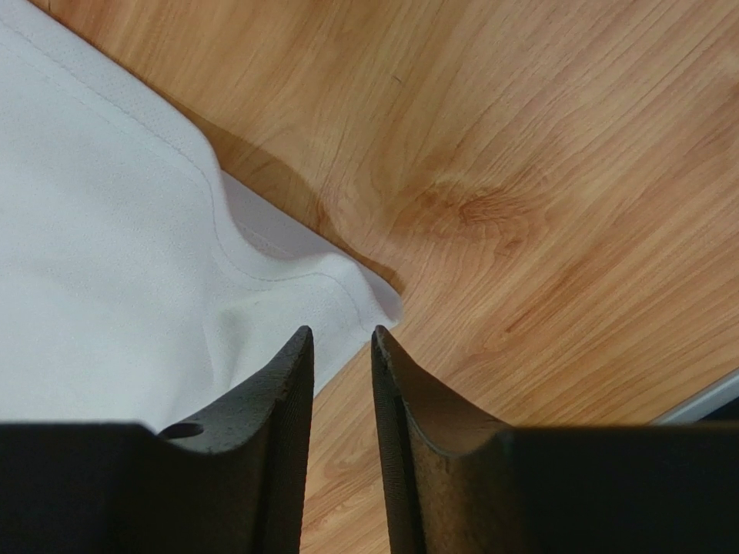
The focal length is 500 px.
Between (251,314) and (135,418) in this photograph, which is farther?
(135,418)

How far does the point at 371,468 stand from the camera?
23.2 cm

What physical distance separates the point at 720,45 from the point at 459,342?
120 mm

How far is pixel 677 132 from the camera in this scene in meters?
0.149

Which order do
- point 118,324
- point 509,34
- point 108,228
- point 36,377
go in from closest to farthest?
1. point 509,34
2. point 108,228
3. point 118,324
4. point 36,377

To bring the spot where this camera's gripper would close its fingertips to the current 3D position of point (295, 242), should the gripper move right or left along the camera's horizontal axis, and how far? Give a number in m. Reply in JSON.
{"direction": "left", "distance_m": 0.019}

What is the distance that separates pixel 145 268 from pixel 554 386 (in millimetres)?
168

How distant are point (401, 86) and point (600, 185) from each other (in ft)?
0.229

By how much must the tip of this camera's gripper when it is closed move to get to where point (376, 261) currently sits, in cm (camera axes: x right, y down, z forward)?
(1.0, -2.2, 3.0)

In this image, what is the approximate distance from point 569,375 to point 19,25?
8.90 inches

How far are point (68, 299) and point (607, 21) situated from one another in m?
0.217

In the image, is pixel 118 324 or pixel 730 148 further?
pixel 118 324

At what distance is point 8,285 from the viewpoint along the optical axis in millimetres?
202

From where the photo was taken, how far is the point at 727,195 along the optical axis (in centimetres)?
15.6

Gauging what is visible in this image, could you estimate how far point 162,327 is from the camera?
20.4 cm

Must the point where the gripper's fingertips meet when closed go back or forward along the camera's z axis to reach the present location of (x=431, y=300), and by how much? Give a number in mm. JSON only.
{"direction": "forward", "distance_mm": 35}

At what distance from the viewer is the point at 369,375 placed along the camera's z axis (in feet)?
0.673

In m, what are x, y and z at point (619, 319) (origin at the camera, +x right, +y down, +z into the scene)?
(0.089, 0.015, 0.181)

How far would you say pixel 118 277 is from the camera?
194mm

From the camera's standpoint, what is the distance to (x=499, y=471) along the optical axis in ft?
0.115

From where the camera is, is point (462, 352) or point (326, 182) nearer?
point (326, 182)

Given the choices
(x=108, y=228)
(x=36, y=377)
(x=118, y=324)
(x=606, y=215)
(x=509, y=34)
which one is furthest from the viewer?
(x=36, y=377)

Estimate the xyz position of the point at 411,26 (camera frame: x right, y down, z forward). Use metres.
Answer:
(0.012, -0.072, 0.141)

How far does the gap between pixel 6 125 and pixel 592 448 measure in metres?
0.206

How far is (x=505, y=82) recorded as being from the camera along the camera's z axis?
0.146 m

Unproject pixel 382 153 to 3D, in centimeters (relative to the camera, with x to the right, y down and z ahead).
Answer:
(0.4, -4.0, 16.0)

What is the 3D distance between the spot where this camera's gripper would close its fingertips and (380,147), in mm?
60
